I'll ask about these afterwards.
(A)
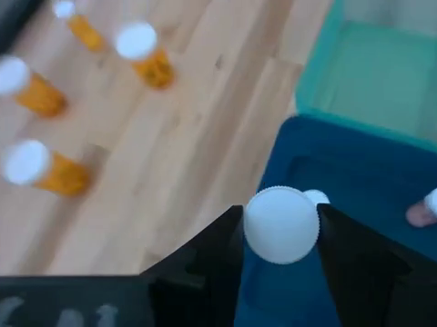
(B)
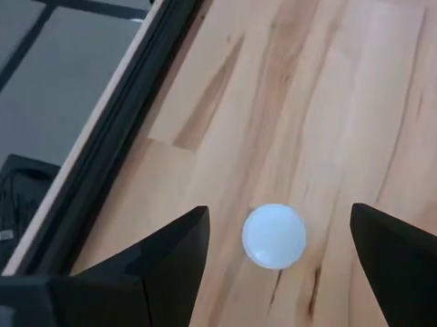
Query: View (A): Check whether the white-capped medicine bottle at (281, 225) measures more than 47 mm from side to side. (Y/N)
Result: N
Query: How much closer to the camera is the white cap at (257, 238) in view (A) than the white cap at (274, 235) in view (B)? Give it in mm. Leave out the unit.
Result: 24
